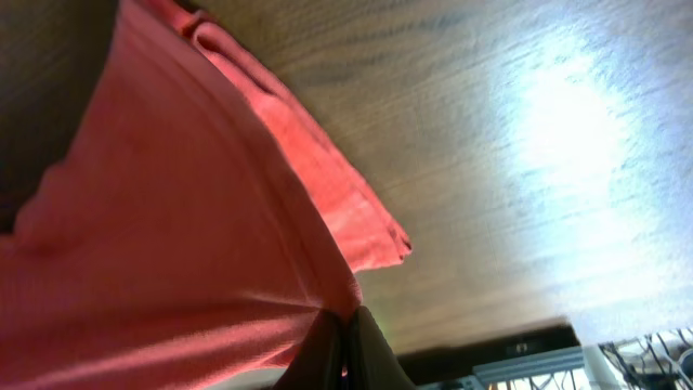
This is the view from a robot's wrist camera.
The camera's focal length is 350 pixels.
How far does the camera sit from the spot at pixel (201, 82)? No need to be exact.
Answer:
0.16 metres.
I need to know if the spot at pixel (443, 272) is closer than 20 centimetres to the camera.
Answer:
Nope.
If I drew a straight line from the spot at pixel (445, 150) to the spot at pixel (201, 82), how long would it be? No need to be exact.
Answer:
0.13 metres.
